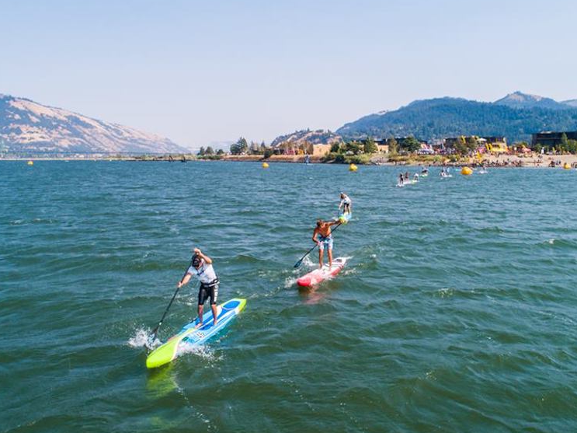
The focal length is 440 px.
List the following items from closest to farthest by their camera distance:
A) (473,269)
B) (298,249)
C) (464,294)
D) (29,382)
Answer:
(29,382) → (464,294) → (473,269) → (298,249)

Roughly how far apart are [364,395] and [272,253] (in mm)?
15687

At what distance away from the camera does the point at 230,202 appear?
177 ft

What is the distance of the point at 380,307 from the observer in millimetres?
17951

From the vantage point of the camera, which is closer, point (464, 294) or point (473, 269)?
point (464, 294)

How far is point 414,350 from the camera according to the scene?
14124 millimetres

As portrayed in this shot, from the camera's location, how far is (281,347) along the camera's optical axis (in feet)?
47.9

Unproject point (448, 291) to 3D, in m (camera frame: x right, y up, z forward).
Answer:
(7.07, -3.30, 19.62)

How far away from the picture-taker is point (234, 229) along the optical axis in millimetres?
34831

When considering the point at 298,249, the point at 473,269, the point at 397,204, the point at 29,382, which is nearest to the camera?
the point at 29,382

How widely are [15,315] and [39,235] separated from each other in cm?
1567

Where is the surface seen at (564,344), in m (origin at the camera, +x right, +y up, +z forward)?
(9.03, -4.20, 14.54)

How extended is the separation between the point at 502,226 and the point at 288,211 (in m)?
19.8

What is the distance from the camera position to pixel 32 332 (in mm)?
15810

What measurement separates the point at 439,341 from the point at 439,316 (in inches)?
90.9

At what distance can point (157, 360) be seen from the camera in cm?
1330

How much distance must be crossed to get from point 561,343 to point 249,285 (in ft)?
41.4

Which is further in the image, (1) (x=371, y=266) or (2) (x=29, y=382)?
(1) (x=371, y=266)

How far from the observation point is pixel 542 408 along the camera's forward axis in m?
11.1

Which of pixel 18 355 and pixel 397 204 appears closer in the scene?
pixel 18 355

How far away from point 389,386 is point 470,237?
2197cm

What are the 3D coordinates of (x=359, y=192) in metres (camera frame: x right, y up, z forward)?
(10.63, 3.60, 66.89)

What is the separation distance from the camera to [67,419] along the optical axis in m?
10.8
